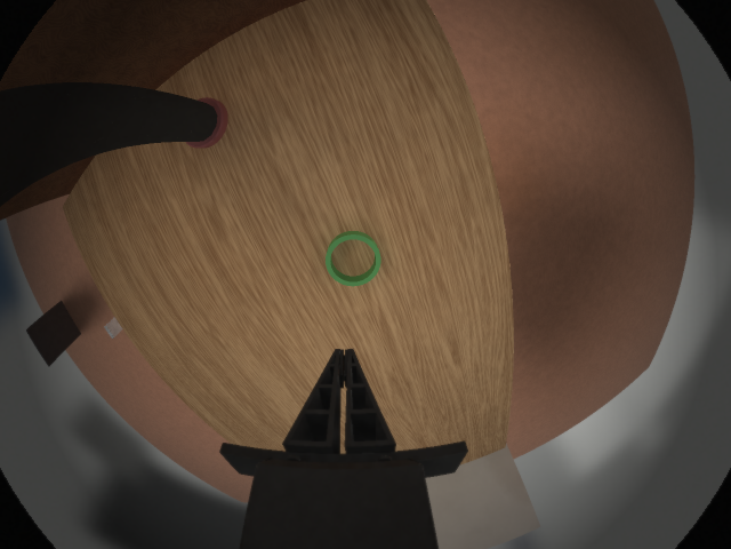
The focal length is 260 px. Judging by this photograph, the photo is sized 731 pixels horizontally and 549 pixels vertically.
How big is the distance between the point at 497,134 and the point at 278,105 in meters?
1.285

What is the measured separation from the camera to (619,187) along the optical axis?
1.246 meters

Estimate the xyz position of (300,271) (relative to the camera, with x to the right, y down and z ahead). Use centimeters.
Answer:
(-11.7, -0.5, 45.5)

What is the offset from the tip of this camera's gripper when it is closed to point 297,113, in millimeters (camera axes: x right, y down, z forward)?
(-94, -304, 188)

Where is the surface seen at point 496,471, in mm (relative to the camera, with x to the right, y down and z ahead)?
(560, 844, 772)

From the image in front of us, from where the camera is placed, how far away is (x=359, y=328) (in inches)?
20.19

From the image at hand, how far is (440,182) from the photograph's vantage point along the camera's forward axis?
1.313 ft

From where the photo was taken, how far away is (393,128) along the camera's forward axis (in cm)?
36.1

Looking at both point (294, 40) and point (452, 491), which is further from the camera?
point (452, 491)

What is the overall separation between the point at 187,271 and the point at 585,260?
2.342m

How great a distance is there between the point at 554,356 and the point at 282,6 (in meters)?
2.855

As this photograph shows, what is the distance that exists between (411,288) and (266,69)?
472 mm

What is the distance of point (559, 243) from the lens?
142.7 centimetres

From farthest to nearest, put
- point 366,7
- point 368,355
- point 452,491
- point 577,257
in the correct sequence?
point 577,257 → point 452,491 → point 368,355 → point 366,7

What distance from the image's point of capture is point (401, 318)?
1.666ft

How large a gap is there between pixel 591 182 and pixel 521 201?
0.703m

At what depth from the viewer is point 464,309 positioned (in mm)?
508

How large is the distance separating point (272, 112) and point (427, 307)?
454 millimetres

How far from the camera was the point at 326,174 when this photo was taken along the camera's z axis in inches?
15.24

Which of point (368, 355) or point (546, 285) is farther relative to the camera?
point (546, 285)

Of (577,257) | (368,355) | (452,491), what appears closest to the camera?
(368,355)

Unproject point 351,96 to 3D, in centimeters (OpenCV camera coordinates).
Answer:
(-2.2, -27.8, 33.6)

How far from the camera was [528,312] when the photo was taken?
1.651 meters

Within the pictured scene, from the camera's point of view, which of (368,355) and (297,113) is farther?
(368,355)

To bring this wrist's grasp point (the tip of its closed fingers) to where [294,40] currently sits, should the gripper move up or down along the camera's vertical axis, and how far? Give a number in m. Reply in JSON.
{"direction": "up", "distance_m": 0.430}

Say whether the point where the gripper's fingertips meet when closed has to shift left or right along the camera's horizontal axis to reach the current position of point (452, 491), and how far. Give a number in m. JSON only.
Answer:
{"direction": "right", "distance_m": 0.385}

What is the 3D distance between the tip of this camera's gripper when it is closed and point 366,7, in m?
0.505
